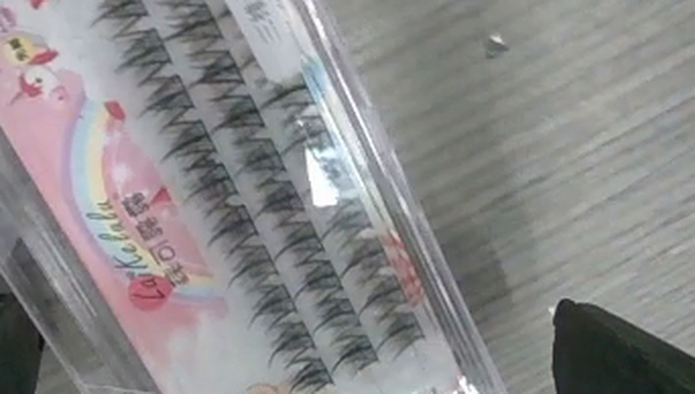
the surface at column 200, row 45–the surface at column 429, row 210 distance (cm) = 5.0
range to the surface at column 429, row 210 (cm) = 15.7
farthest of the surface at column 693, row 82 and the surface at column 55, row 130 = surface at column 693, row 82
which farther the surface at column 200, row 45 vs the surface at column 500, row 242 = surface at column 500, row 242
measured depth of the surface at column 137, row 246 (cm) = 14.6
the surface at column 161, row 248 distance from lens (cm) = 14.6
the surface at column 500, row 242 to the surface at column 693, row 82 dist (cm) = 4.5
